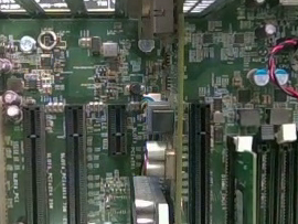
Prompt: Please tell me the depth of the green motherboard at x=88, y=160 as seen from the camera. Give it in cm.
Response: approx. 21.7 centimetres

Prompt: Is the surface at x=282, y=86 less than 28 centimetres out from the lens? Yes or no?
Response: yes

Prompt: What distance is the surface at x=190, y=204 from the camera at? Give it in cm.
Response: approx. 22.0 centimetres

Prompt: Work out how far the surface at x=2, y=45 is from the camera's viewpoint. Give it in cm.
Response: approx. 21.0 centimetres

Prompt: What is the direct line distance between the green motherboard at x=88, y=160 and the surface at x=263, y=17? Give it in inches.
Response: approx. 4.4 inches

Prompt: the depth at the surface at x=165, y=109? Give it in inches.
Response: approx. 7.0 inches

